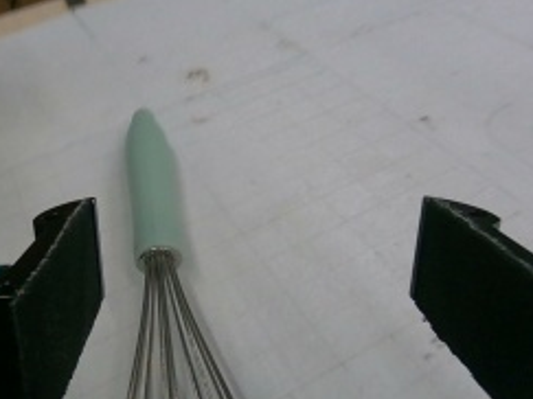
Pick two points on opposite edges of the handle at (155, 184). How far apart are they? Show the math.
True size ≈ 2.6 cm
Edges: (127, 187), (177, 182)
Size in pixels = √((177 − 127)² + (187 − 182)²) = 50 px
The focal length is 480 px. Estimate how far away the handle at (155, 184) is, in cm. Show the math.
Distance = focal length × true size / size in pixels = 480 × 2.6 / 50 = 25.0 cm
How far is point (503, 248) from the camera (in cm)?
7.6
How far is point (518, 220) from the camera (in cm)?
22.5
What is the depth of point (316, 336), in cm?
19.7
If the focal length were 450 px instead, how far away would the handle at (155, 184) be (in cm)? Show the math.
Distance = focal length × true size / size in pixels = 450 × 2.6 / 50 = 23.4 cm
